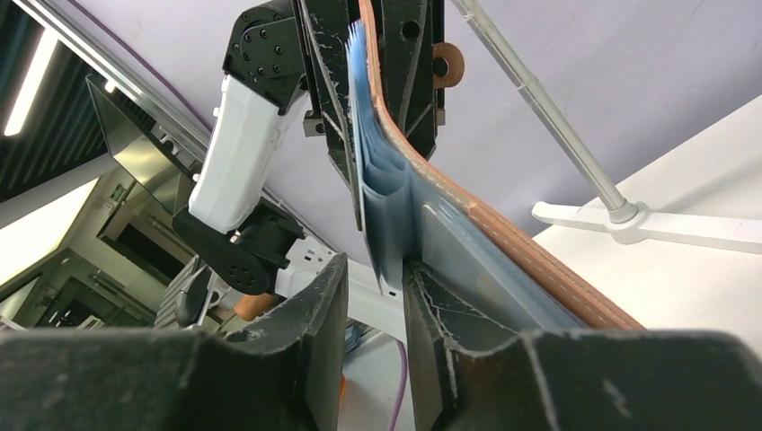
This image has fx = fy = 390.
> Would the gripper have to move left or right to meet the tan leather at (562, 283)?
It's right for the tan leather at (562, 283).
